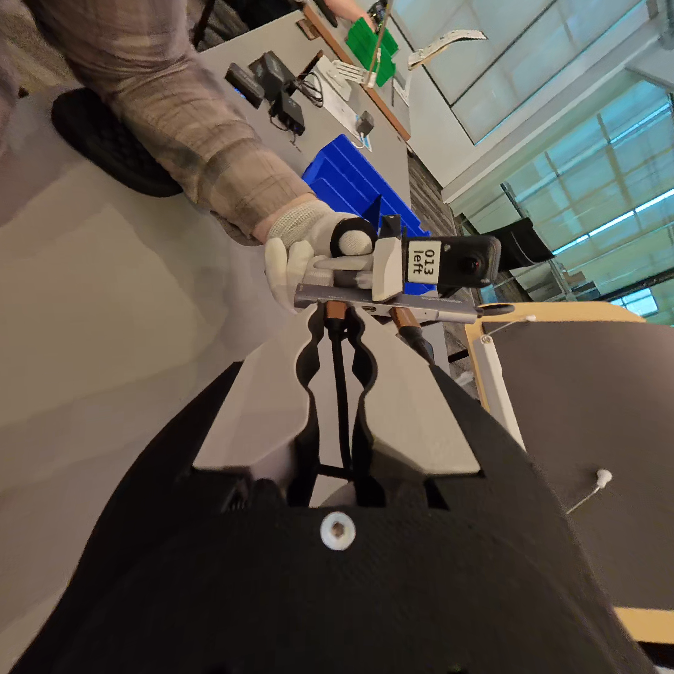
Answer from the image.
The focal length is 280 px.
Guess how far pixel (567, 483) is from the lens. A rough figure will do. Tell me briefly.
11 inches, roughly.
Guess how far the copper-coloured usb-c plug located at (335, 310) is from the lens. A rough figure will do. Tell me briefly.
6 inches, roughly.
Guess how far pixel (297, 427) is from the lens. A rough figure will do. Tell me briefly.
3 inches, roughly.
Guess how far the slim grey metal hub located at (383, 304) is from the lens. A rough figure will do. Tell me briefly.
6 inches, roughly.
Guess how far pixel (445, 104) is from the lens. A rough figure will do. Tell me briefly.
161 inches, roughly.
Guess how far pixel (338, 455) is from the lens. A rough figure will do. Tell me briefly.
14 inches, roughly.
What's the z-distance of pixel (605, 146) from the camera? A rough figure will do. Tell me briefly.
Roughly 162 inches.
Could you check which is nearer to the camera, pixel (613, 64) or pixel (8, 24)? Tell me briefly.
Pixel (8, 24), it seems.
